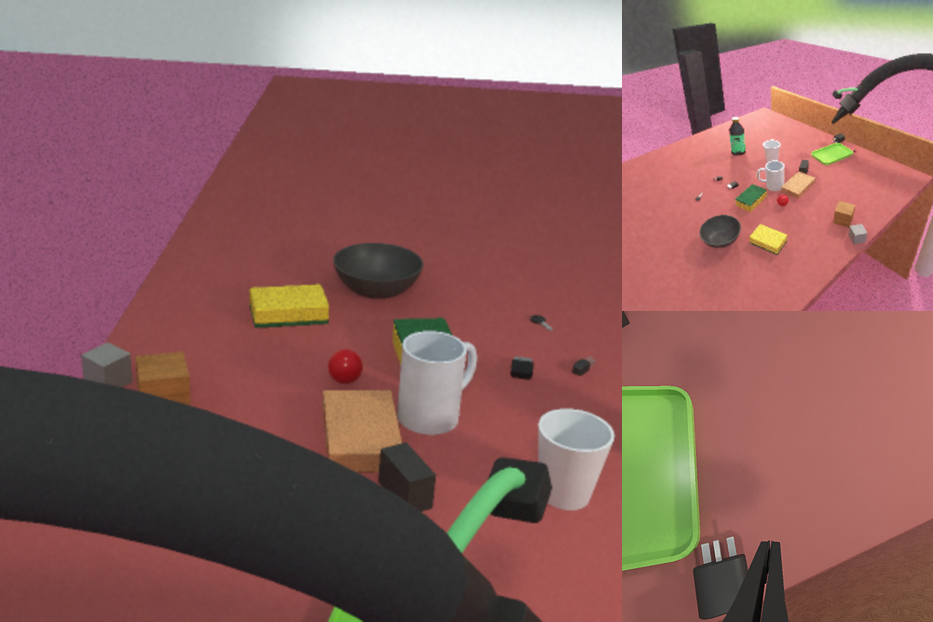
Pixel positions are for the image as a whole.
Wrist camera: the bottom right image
What's the along-axis gap between the gripper tips and the charger? ~25 mm
how do i move the hand so it points straight at the charger, left/right and up/down Left 43 mm, then down 50 mm
Left or right: which way must the jaws travel to line up with the tray? Left
how far till the fingertips are even with the tray ~85 mm
From the wrist camera's point of view, how high or low is the tray relative to the gripper's aim? Up 8 mm
